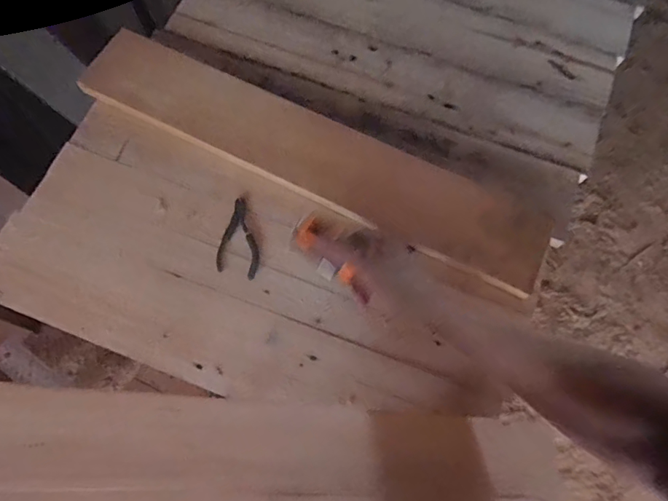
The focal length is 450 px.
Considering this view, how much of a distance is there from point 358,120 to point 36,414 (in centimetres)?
49.6

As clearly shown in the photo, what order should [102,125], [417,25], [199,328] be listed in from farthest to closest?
1. [417,25]
2. [102,125]
3. [199,328]

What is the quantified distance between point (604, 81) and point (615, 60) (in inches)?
1.76

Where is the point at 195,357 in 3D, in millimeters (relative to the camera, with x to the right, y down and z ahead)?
(-160, 123, 524)

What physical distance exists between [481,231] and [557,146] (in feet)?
0.605

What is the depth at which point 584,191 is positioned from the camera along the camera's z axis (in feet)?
4.637

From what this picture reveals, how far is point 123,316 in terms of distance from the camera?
532 mm

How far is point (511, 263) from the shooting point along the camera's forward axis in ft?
1.816

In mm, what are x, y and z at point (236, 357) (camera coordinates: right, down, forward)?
(-113, 124, 525)

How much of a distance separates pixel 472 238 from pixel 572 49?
1.145 ft

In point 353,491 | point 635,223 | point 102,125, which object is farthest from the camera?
point 635,223

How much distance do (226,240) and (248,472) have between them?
0.937 feet

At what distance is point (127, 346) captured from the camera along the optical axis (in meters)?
0.524

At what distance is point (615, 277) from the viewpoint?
51.65 inches

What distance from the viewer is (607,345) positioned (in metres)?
1.270

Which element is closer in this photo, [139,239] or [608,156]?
[139,239]

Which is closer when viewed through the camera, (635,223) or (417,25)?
(417,25)

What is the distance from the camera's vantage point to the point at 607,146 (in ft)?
4.793

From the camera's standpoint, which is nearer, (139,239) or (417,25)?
(139,239)

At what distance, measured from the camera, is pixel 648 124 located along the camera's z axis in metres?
1.480

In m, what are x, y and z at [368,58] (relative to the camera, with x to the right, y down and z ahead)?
(0.050, -0.275, 0.651)

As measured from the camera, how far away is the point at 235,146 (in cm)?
59.0

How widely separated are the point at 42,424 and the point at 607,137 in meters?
1.661
